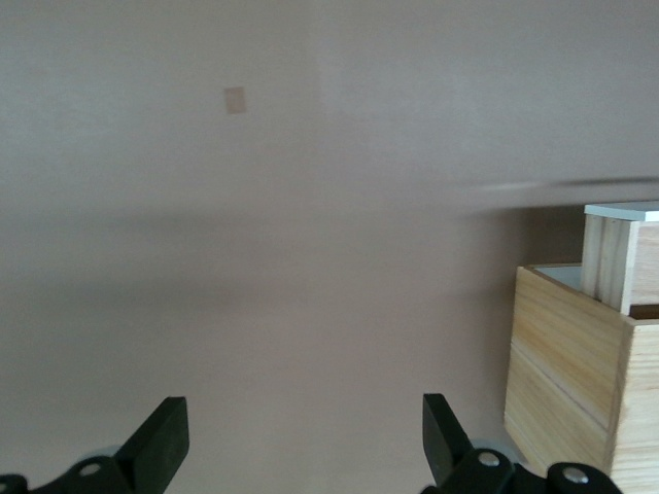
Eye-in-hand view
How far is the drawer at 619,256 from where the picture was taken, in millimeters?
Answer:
Estimated at 384 mm.
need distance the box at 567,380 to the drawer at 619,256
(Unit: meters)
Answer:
I get 0.152 m.
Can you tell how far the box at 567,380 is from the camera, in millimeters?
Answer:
444 mm from the camera.
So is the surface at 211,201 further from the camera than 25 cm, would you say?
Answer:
yes
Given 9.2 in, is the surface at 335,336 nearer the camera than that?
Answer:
no
